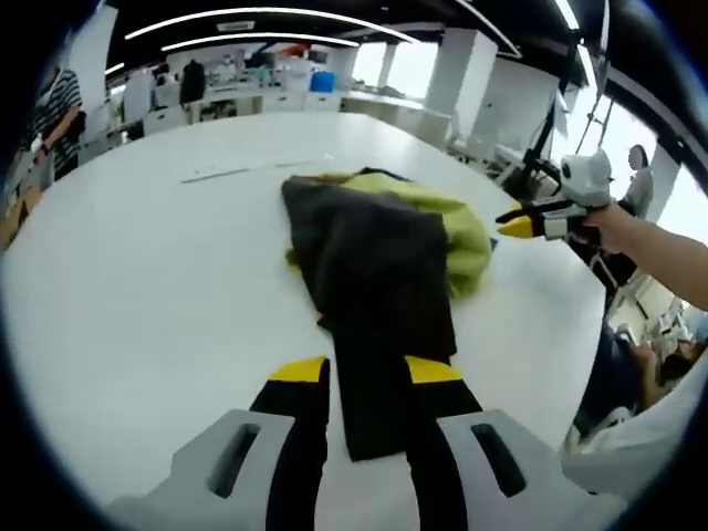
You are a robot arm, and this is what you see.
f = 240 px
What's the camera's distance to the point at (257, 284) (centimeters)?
19.5
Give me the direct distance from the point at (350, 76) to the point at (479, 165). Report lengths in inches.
159.9
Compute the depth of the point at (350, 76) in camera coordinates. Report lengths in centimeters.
434.0
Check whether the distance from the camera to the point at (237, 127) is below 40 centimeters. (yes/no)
no
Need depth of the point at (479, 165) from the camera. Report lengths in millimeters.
2554
